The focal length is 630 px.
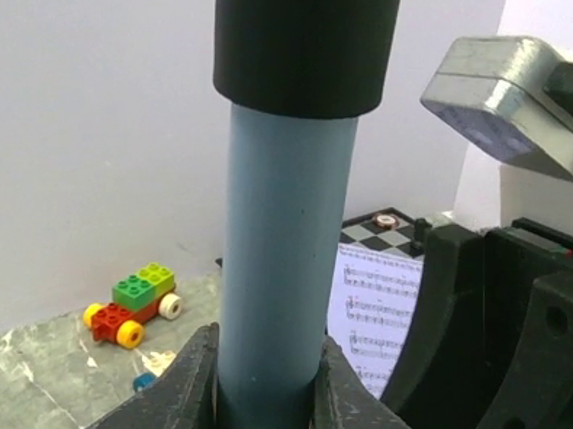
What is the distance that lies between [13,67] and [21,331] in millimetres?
269

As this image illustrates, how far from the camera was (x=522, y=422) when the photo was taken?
164 mm

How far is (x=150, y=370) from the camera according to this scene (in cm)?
57.9

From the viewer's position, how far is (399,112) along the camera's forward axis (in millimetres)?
863

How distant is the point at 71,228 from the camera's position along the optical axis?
656mm

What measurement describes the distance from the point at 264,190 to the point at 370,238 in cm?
77.6

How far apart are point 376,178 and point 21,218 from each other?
48.4 cm

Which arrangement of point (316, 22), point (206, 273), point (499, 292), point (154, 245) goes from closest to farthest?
point (316, 22) < point (499, 292) < point (154, 245) < point (206, 273)

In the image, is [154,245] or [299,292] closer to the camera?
[299,292]

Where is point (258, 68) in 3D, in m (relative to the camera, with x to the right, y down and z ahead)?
(-0.004, -0.019, 0.086)

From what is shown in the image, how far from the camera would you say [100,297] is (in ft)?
2.329

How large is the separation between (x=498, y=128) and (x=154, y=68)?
0.510 metres

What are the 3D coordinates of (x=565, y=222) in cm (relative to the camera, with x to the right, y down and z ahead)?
(8.3, 0.3, 18.5)

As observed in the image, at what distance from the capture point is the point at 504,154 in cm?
18.9

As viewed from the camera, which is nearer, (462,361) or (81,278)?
(462,361)

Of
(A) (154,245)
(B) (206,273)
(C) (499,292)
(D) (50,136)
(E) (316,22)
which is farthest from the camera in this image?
(B) (206,273)

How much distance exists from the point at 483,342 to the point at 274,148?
141mm

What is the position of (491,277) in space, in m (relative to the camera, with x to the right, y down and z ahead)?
(0.066, 0.020, 0.198)

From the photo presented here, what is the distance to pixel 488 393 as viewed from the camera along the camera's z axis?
0.679 ft

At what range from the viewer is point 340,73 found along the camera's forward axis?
3.41 inches

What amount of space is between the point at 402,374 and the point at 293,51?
14.7cm

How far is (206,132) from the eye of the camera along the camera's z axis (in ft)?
2.294

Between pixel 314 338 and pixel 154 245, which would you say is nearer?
pixel 314 338
